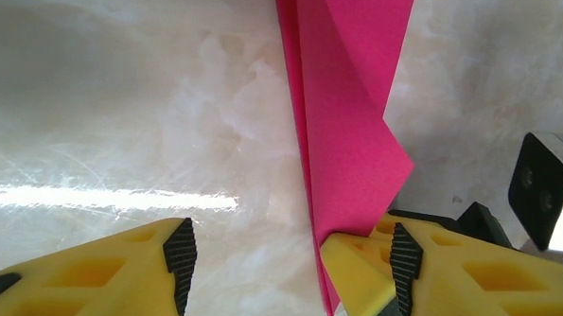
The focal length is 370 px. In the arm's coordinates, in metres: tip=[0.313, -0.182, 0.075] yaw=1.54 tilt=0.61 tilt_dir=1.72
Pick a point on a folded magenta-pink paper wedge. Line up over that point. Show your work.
Folded magenta-pink paper wedge: pixel (349, 90)
Going straight down, the gripper lands at: (201, 146)
Offset right in the image ≈ 0.048 m
Offset up in the image ≈ 0.020 m
Image right, in the arm's axes = (cos(yaw), sin(yaw)) = (cos(1.54), sin(1.54)) = (0.031, 1.000)
Image up, in the arm's axes = (-sin(yaw), cos(yaw)) = (-1.000, 0.031)
Move = offset right × image right + offset up × image up = 0.048 × (0.031, 1.000) + 0.020 × (-1.000, 0.031) = (-0.019, 0.049) m
Goal = tip + move = (0.313, -0.182) + (-0.019, 0.049) = (0.294, -0.133) m
Distance to move = √((-0.019)² + 0.049²) = 0.053 m
Lined up before moving (within 0.02 m)? 0.053 ≥ 0.02, so no
